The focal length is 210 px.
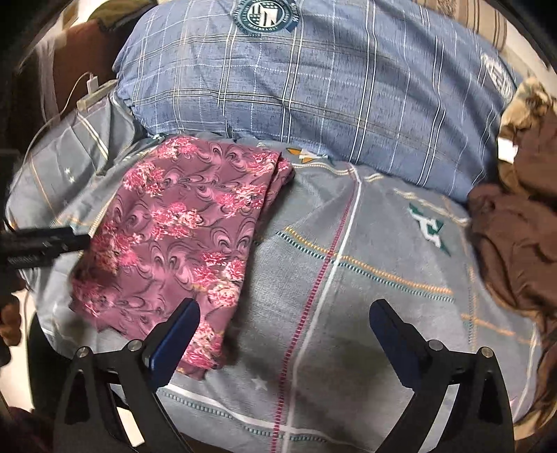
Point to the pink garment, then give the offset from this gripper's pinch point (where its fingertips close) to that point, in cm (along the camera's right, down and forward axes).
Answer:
(181,237), offset (-10.4, -3.6, 7.4)

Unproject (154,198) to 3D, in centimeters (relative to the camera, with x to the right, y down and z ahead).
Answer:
(-15.8, -4.8, 23.1)

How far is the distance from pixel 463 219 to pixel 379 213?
0.21 metres

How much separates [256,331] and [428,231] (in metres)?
0.28

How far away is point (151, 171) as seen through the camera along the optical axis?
0.24 meters

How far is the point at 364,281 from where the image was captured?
0.728 ft

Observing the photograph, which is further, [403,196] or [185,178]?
[403,196]

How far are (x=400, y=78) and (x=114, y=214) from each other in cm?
52.0

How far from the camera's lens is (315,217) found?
0.874 feet

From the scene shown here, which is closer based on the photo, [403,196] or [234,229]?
[234,229]

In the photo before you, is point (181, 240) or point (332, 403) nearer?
point (332, 403)

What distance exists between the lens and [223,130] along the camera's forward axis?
442 millimetres

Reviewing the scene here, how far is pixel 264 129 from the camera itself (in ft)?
1.39

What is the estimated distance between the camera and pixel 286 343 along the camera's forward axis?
0.18 meters

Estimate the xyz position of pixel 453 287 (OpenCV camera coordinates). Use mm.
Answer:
(231, 68, 216)

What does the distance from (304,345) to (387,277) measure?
124 millimetres

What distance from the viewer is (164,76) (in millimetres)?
371

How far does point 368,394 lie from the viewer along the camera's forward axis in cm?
14.9
